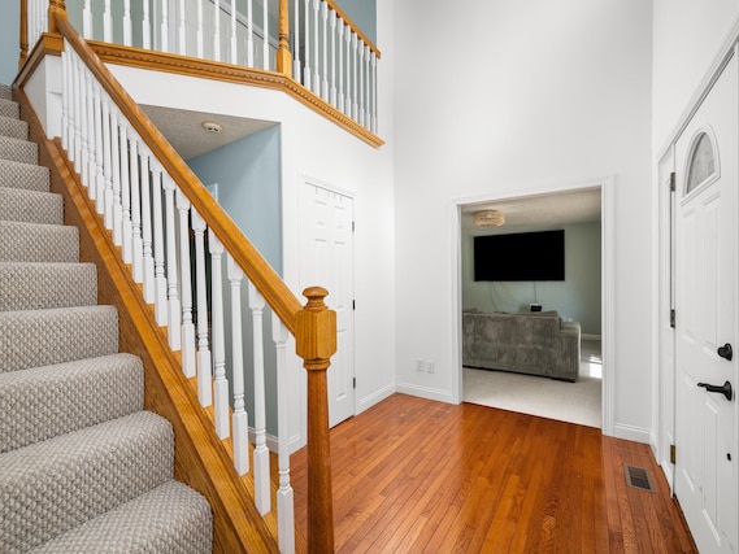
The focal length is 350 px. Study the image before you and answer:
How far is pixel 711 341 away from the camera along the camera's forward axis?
4.56 feet

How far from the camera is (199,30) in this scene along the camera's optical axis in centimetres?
235

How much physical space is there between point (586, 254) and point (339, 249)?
236 inches

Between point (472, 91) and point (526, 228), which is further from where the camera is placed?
point (526, 228)

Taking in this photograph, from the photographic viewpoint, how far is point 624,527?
1.67 meters

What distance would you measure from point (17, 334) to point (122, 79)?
5.56 ft

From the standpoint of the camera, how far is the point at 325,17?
2911mm

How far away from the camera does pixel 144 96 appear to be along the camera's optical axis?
85.4 inches

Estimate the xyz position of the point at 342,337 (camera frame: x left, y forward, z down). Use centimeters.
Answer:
(23, 301, 53)

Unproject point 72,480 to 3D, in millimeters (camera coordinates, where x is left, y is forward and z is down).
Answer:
(786, 944, 540)

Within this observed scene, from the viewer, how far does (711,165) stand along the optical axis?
4.66 feet

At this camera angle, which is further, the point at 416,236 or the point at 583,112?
the point at 416,236

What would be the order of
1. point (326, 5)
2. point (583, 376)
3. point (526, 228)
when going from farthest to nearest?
point (526, 228), point (583, 376), point (326, 5)

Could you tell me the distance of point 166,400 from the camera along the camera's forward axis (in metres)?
1.22

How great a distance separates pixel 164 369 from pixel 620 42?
3.63 meters

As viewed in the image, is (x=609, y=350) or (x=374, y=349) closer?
(x=609, y=350)

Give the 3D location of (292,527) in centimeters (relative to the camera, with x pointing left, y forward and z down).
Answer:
(22, 99, 71)

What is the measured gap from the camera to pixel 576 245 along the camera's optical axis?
699cm

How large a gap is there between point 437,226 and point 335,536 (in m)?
2.60

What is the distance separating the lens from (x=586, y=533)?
1.64 meters

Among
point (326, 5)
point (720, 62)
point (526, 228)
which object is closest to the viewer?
point (720, 62)

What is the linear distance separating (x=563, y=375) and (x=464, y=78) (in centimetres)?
329

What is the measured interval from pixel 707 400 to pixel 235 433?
1.86 m
